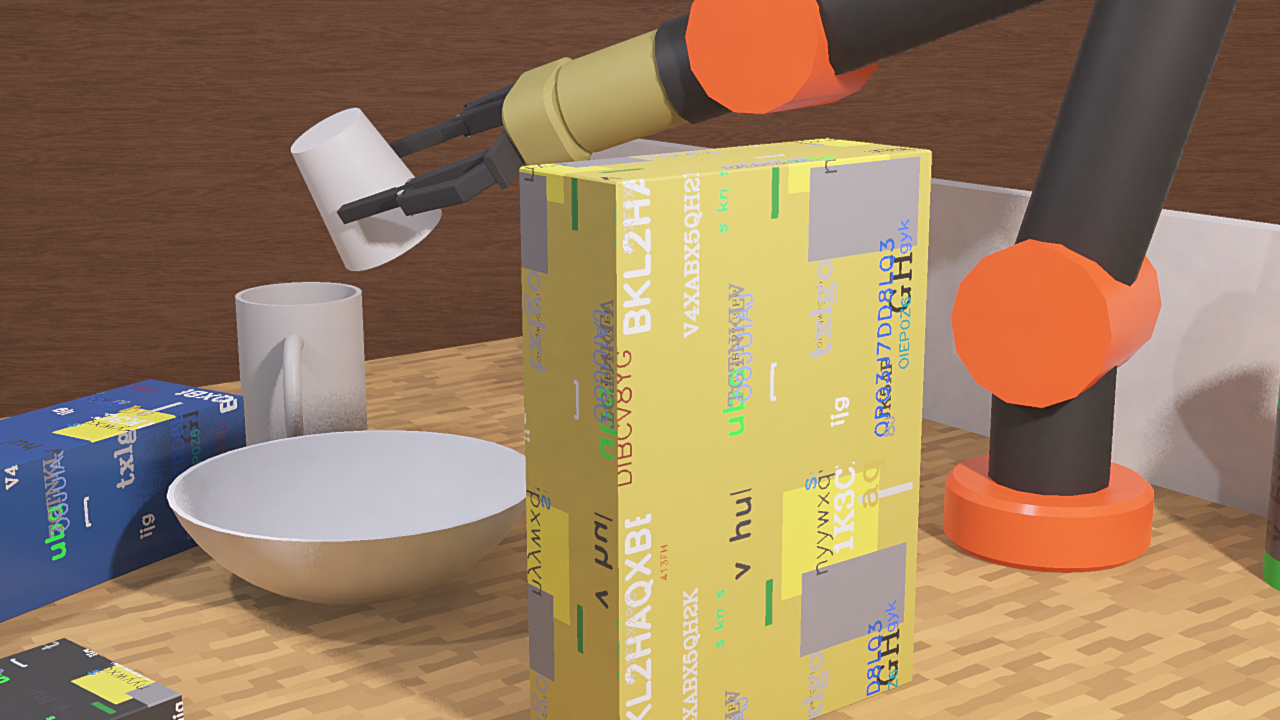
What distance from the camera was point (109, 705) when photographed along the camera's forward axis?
640 mm

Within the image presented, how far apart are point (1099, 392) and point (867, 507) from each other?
22.5cm

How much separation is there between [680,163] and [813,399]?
0.11 m

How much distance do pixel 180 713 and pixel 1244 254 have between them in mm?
613

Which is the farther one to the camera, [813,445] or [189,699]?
[189,699]

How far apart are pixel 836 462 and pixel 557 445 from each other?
0.385 feet

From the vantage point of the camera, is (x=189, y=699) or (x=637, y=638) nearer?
(x=637, y=638)

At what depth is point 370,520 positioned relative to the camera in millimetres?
905

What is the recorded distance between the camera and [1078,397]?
84.9 centimetres

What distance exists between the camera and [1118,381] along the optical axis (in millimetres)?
1004

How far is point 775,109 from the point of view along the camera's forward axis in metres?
0.93

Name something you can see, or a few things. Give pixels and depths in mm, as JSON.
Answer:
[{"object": "bowl", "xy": [350, 506], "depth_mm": 910}, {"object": "cup", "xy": [354, 174], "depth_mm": 1074}]

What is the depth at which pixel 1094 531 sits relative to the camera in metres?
0.84

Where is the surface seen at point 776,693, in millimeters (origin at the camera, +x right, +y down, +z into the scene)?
(55, 134, 670)

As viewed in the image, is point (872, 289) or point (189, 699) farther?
point (189, 699)

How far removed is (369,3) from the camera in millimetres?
3569

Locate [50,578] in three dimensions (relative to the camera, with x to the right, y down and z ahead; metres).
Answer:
(-0.287, 0.106, 0.812)

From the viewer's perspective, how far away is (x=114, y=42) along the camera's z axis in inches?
139.72
